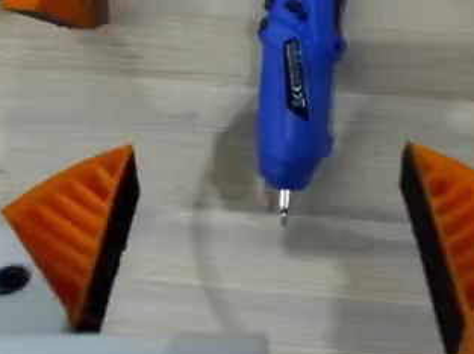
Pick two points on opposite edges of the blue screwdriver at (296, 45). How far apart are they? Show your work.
Real size: about 5.4 cm
Opposite edges: (263, 45), (346, 46)
Size in pixels = sqrt((346 - 263)^2 + (46 - 45)^2) = 83 px
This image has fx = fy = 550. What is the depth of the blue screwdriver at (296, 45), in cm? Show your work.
Depth = focal length * real size / size in pixels = 550 * 5.4 / 83 = 35.8 cm
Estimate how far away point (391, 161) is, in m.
0.38
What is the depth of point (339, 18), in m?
0.35
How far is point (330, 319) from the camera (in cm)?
39.3
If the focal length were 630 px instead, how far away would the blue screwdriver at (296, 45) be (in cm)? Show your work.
Depth = focal length * real size / size in pixels = 630 * 5.4 / 83 = 41.0 cm
